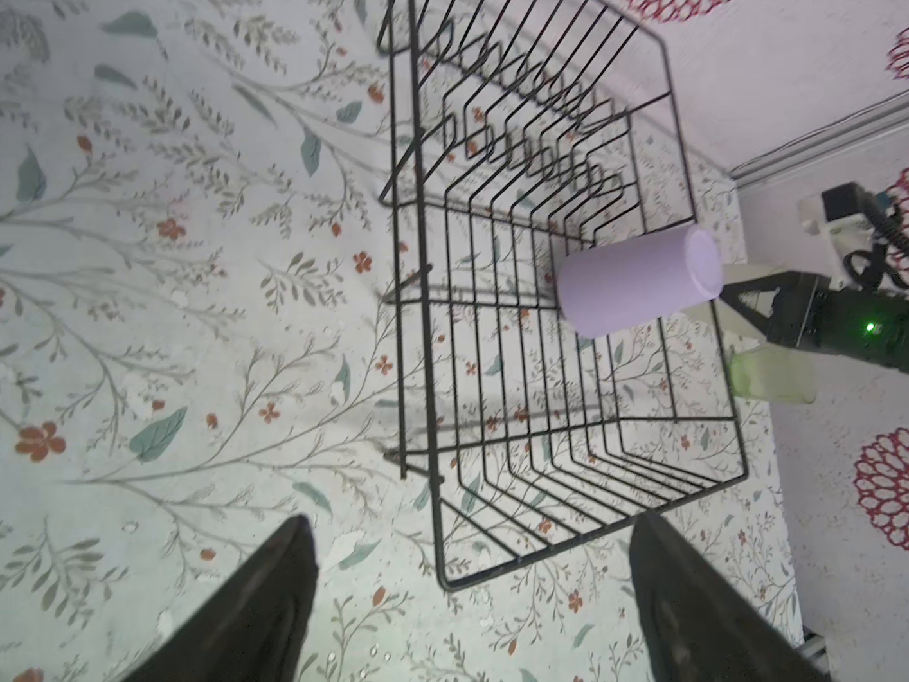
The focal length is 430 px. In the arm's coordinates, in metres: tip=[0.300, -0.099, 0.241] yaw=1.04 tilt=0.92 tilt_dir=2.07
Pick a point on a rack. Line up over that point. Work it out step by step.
Rack: pixel (560, 434)
Spot straight below the gripper: (269, 468)
Gap right in the image ≈ 0.269 m
Gap up in the image ≈ 0.019 m
Image right, in the arm's axes = (cos(yaw), sin(yaw)) = (cos(1.04), sin(1.04)) = (0.506, 0.862)
Image up, in the arm's axes = (-sin(yaw), cos(yaw)) = (-0.862, 0.506)
Move = gap right × image right + gap up × image up = 0.269 × (0.506, 0.862) + 0.019 × (-0.862, 0.506) = (0.120, 0.241) m
New position = tip + move = (0.300, -0.099) + (0.120, 0.241) = (0.420, 0.142) m
Distance to move = √(0.120² + 0.241²) = 0.269 m
Already lined up (within 0.02 m)? 0.269 ≥ 0.02, so no
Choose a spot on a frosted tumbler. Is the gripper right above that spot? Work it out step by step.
Frosted tumbler: pixel (641, 278)
Spot straight below the gripper: (269, 468)
Gap right in the image ≈ 0.258 m
Gap up in the image ≈ 0.139 m
Image right, in the arm's axes = (cos(yaw), sin(yaw)) = (cos(1.04), sin(1.04)) = (0.506, 0.862)
Image up, in the arm's axes = (-sin(yaw), cos(yaw)) = (-0.862, 0.506)
Move = gap right × image right + gap up × image up = 0.258 × (0.506, 0.862) + 0.139 × (-0.862, 0.506) = (0.011, 0.293) m
New position = tip + move = (0.300, -0.099) + (0.011, 0.293) = (0.311, 0.194) m
Distance to move = √(0.011² + 0.293²) = 0.293 m
Lined up (within 0.02 m)? 0.293 ≥ 0.02, so no
